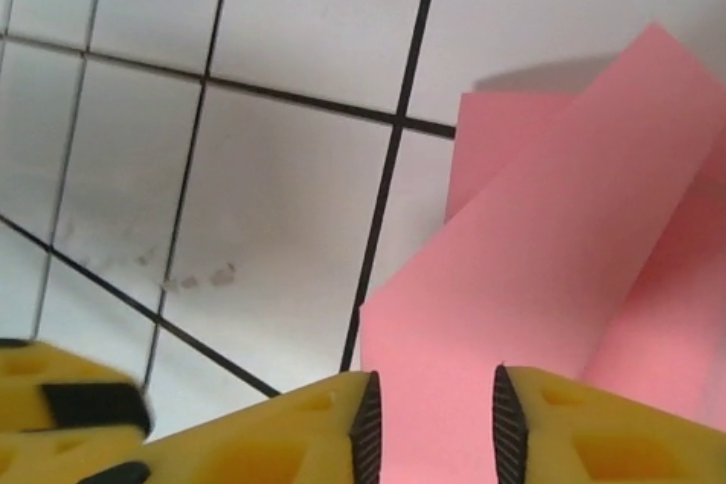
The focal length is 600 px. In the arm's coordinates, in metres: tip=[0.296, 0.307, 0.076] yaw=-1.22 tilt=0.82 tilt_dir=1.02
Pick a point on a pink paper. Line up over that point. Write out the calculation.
Pink paper: pixel (522, 281)
Where the gripper would land: (583, 349)
Offset right in the image ≈ -0.013 m
Offset up in the image ≈ 0.017 m
Image right, in the arm's axes = (cos(yaw), sin(yaw)) = (cos(-1.22), sin(-1.22)) = (0.344, -0.939)
Image up, in the arm's axes = (-sin(yaw), cos(yaw)) = (0.939, 0.344)
Move = offset right × image right + offset up × image up = -0.013 × (0.344, -0.939) + 0.017 × (0.939, 0.344) = (0.011, 0.018) m
New position = tip + move = (0.296, 0.307) + (0.011, 0.018) = (0.307, 0.325) m
Length of the move = √(0.011² + 0.018²) = 0.021 m
Lined up already (within 0.02 m)? 0.021 ≥ 0.02, so no
